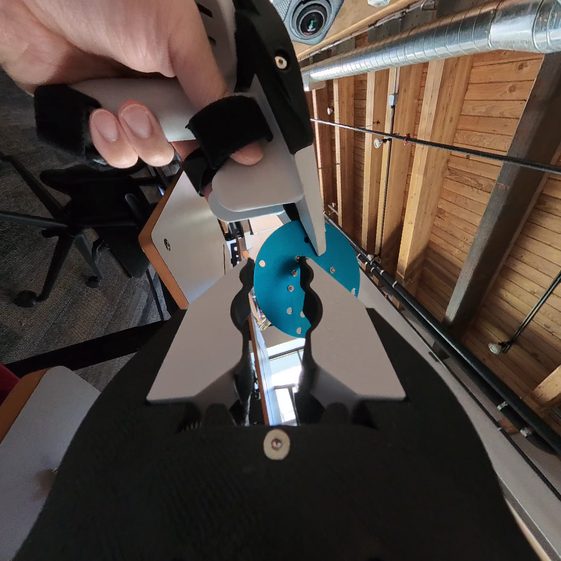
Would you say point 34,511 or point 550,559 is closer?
point 34,511

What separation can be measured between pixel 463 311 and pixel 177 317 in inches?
142.54

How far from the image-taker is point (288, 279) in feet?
0.505

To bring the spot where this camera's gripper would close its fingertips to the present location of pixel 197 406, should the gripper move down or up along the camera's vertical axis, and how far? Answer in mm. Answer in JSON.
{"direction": "down", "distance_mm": 47}

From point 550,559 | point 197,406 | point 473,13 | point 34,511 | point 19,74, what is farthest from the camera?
point 550,559

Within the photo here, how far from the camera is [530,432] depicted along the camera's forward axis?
2.270 m

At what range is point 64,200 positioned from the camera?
132.1 centimetres

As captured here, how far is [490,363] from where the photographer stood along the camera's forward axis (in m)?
3.057

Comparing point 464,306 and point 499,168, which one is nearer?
point 499,168

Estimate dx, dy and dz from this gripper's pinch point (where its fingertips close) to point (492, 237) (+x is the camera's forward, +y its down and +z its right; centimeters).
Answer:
(204.3, -39.2, 197.9)

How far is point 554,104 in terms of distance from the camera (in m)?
1.561

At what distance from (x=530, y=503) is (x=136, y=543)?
4.040 meters

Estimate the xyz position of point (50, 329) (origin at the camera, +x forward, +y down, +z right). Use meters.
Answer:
(1.062, 0.221, -1.036)

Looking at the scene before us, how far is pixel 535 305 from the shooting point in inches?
90.71

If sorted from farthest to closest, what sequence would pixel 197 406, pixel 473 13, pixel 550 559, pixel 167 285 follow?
1. pixel 550 559
2. pixel 473 13
3. pixel 167 285
4. pixel 197 406

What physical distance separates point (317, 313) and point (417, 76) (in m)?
3.974

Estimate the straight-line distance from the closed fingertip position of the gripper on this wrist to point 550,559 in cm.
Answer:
395.4

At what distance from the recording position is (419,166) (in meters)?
2.856

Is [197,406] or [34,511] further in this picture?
[34,511]

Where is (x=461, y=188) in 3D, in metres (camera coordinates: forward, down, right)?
(2.733, -1.070, 2.105)

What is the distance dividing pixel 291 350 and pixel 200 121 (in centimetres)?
462.7

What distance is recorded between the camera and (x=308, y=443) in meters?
0.050

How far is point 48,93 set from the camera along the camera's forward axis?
10.4cm

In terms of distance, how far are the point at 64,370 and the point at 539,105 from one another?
2.727 m

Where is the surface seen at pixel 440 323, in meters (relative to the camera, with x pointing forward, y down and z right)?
(3.108, 0.569, 2.109)

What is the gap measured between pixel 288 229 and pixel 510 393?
3.437 meters

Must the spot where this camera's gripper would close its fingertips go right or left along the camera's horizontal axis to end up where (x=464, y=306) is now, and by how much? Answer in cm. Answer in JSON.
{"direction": "right", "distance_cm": 221.0}
